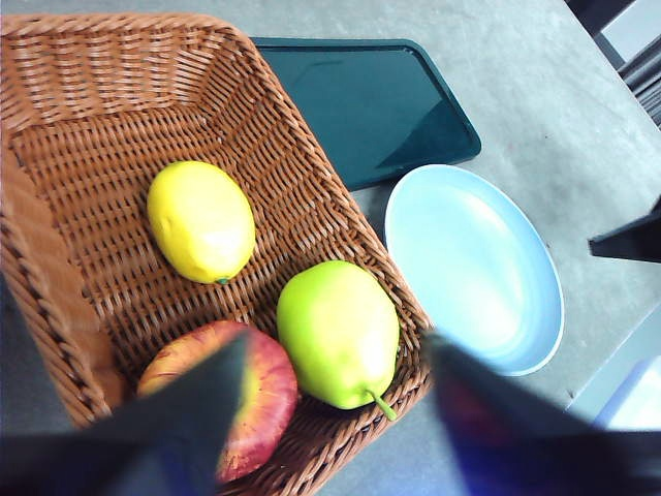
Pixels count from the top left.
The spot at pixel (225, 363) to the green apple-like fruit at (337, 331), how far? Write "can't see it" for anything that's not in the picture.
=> 15.7 centimeters.
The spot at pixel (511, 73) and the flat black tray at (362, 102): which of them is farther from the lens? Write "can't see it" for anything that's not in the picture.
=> The spot at pixel (511, 73).
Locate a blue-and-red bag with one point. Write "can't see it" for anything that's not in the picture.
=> can't see it
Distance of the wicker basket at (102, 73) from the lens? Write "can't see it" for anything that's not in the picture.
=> 30.2 centimeters.
